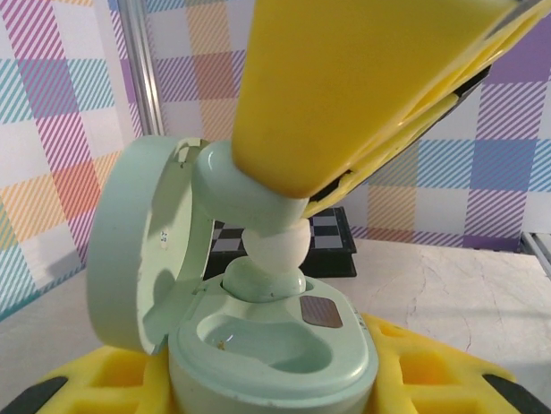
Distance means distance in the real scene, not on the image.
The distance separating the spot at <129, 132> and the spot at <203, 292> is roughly 751 millimetres.
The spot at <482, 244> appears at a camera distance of 646 millimetres.
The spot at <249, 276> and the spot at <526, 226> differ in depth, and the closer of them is the spot at <249, 276>.
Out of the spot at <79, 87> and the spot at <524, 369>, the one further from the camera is the spot at <79, 87>.
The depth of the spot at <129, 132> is 746 millimetres.
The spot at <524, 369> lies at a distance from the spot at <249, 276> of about 396 millimetres.
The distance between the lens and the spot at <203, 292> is 80 millimetres.
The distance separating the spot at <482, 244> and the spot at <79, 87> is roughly 787 millimetres.
